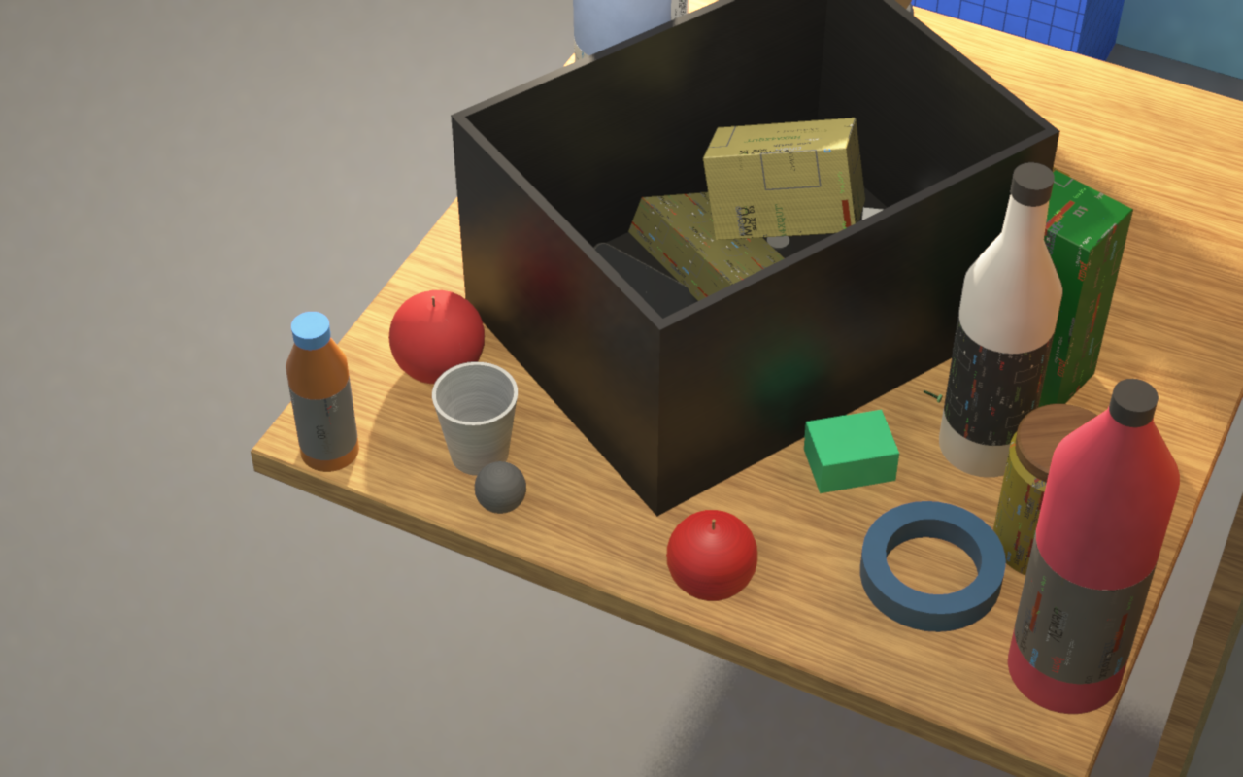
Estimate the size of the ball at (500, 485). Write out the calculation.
Actual size ≈ 4.2 cm
Edge pixels: (500, 461), (500, 513)
Size in pixels = 513 − 461 = 52 px
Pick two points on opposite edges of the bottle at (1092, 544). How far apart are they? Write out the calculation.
Actual size ≈ 8.5 cm
Edge pixels: (1036, 530), (1157, 560)
Size in pixels = √((1157 − 1036)² + (560 − 530)²) = 125 px
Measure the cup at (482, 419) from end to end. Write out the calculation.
Actual size ≈ 8.5 cm
Edge pixels: (465, 363), (495, 460)
Size in pixels = √((495 − 465)² + (460 − 363)²) = 102 px
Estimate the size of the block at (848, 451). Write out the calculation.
Actual size ≈ 7.4 cm
Edge pixels: (807, 458), (896, 444)
Size in pixels = √((896 − 807)² + (458 − 444)²) = 90 px
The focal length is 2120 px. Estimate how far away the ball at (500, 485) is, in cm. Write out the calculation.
Depth = focal length × actual size ÷ size in pixels = 2120 × 4.2 ÷ 52 = 171.2 cm
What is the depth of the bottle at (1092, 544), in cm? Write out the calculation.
Depth = focal length × actual size ÷ size in pixels = 2120 × 8.5 ÷ 125 = 144.2 cm
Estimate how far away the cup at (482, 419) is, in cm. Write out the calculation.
Depth = focal length × actual size ÷ size in pixels = 2120 × 8.5 ÷ 102 = 176.7 cm
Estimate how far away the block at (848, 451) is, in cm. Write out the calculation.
Depth = focal length × actual size ÷ size in pixels = 2120 × 7.4 ÷ 90 = 174.3 cm
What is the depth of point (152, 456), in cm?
269.5
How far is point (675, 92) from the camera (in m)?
1.882
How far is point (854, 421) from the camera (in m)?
1.763
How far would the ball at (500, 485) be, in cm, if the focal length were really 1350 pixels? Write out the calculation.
Depth = focal length × actual size ÷ size in pixels = 1350 × 4.2 ÷ 52 = 109.0 cm
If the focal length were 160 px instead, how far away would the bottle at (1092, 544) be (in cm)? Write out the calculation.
Depth = focal length × actual size ÷ size in pixels = 160 × 8.5 ÷ 125 = 10.9 cm
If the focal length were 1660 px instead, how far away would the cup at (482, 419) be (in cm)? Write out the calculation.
Depth = focal length × actual size ÷ size in pixels = 1660 × 8.5 ÷ 102 = 138.3 cm
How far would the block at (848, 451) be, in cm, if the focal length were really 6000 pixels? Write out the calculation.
Depth = focal length × actual size ÷ size in pixels = 6000 × 7.4 ÷ 90 = 493.3 cm
